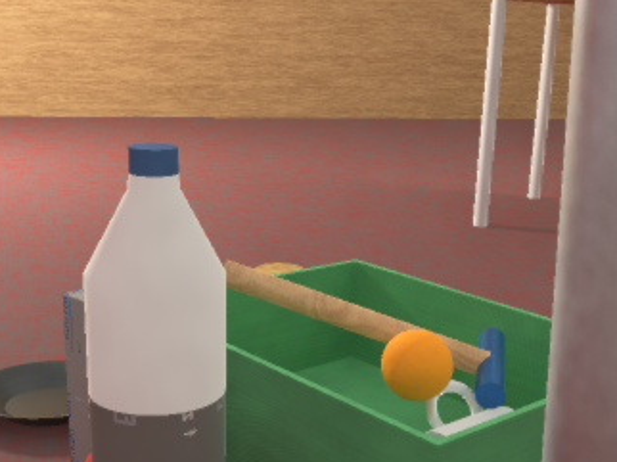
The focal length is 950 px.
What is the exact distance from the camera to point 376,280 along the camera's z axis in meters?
1.08

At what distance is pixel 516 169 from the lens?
2646mm

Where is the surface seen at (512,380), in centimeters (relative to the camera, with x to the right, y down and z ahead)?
(20.5, 14.9, 94.1)

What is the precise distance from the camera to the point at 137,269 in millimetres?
558

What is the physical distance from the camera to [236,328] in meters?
1.00

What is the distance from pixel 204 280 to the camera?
0.57 meters

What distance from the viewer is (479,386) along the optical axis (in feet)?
2.67

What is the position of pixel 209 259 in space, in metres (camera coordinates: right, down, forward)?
(-0.060, 0.018, 0.582)

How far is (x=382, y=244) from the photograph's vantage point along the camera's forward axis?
171.2cm

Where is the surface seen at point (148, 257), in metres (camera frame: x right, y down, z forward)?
(-0.094, 0.016, 0.559)

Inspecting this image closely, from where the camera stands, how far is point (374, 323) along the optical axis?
2.827 feet

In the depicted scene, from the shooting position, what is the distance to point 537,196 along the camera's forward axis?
221.3 cm
